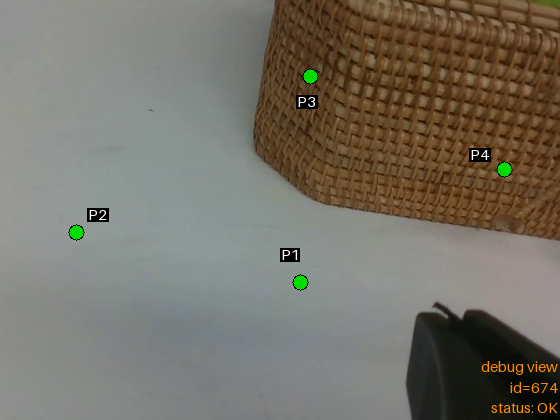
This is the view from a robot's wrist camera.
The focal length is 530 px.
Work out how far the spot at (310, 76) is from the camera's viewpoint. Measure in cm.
About 27.5 cm.
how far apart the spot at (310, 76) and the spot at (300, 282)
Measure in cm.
About 10.7 cm.
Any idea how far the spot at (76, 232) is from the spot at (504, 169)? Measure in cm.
About 23.1 cm.
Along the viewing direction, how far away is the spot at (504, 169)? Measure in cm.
About 29.6 cm.
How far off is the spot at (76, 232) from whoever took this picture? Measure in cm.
About 26.8 cm.
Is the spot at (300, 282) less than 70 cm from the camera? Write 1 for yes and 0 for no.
1
